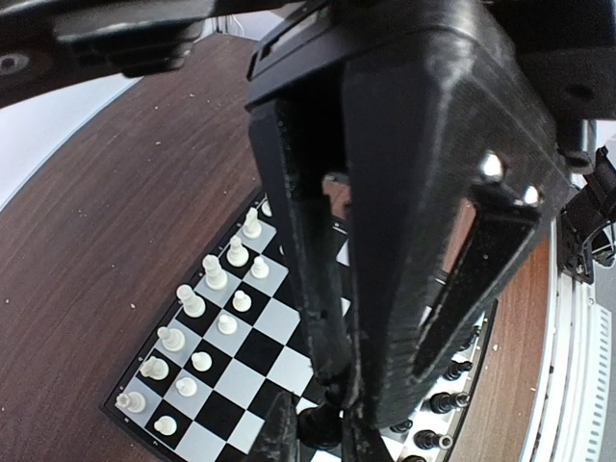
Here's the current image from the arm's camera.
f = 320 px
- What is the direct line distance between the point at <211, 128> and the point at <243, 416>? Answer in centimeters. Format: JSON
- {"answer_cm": 35.2}
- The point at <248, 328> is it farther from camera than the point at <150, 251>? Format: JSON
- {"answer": false}
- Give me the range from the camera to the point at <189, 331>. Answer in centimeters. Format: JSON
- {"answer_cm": 25.5}
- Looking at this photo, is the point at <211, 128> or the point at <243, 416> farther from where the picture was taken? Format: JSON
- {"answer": "point at <211, 128>"}
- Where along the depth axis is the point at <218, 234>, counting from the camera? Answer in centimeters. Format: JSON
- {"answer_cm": 32.5}
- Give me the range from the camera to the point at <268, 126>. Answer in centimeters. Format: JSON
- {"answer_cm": 7.4}
